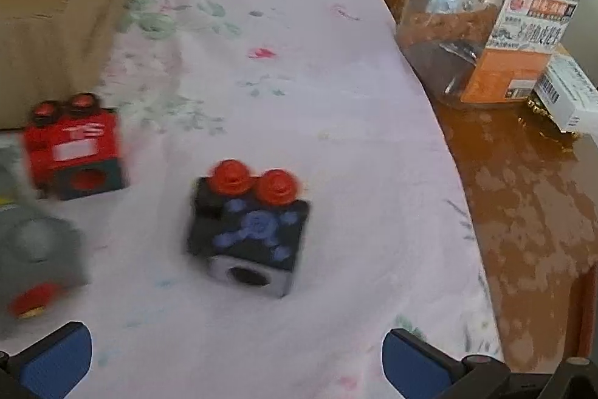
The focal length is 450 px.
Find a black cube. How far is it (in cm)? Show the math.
Location: (247, 233)
Endpoints: (190, 212), (303, 239)
Span in the image = √((303 − 190)² + (239 − 212)²) = 116 px
True span ≈ 4.9 cm
Depth = focal length × true span / span in the image = 450 × 4.9 / 116 = 19.0 cm
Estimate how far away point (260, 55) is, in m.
0.291
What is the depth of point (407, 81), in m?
0.286
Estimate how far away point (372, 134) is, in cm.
25.4
